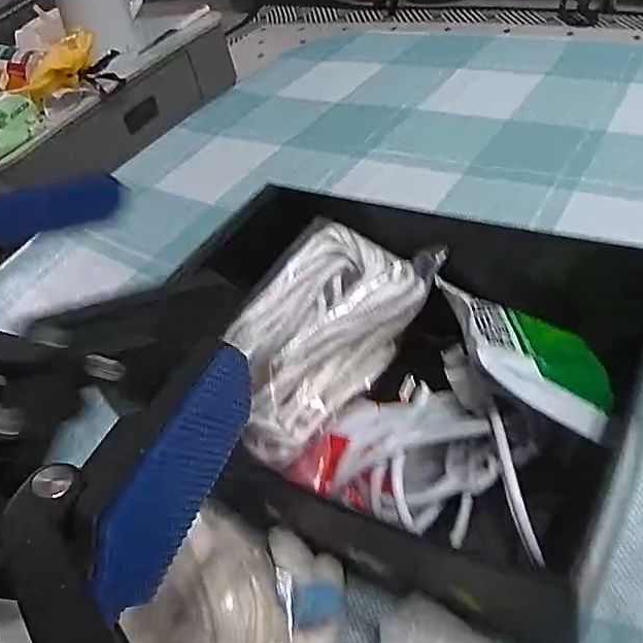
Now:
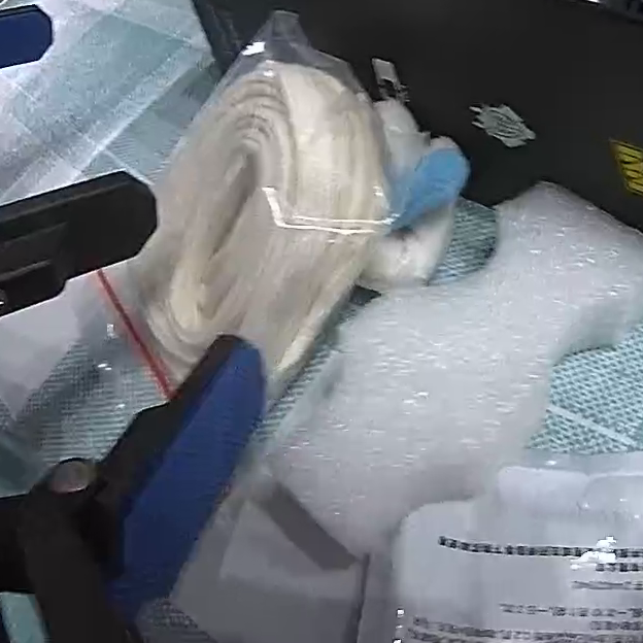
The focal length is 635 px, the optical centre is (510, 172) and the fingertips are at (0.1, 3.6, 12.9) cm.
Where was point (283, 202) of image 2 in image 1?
[209, 640]
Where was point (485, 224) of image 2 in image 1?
[377, 603]
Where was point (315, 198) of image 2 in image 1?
[231, 638]
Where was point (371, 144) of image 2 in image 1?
[267, 597]
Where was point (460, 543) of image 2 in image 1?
out of view
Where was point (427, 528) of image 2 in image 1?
out of view
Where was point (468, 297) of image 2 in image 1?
out of view
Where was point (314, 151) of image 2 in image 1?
[226, 611]
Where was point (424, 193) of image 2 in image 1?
[312, 614]
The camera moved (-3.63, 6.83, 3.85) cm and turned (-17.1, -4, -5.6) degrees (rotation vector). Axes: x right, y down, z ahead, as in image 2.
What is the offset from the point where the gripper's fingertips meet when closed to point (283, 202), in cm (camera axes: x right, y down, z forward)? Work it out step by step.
Match in image 1: (209, 640)
Lens distortion: too large to triangulate
Depth ≈ 11.7 cm
Right of the camera ≈ -4.4 cm
Down from the camera ≈ 0.6 cm
Offset = (right, down, depth) − fingertips = (-4.4, 0.6, 11.7) − (0.1, 3.6, 12.9) = (-4.5, -3.0, -1.2) cm
Would closing now pinch that exact spot? no
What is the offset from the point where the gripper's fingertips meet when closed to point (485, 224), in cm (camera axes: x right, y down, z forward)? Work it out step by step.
Match in image 1: (377, 603)
Lens distortion: too large to triangulate
Depth ≈ 17.0 cm
Right of the camera = (x − centre x) × depth ÷ focal length = (485 − 510) × 17.0 ÷ 635 = -0.7 cm
Down from the camera = (y − centre y) × depth ÷ focal length = (224 − 172) × 17.0 ÷ 635 = 1.4 cm
Offset = (right, down, depth) − fingertips = (-0.7, 1.4, 17.0) − (0.1, 3.6, 12.9) = (-0.8, -2.2, 4.1) cm
Would closing now pinch that exact spot? no
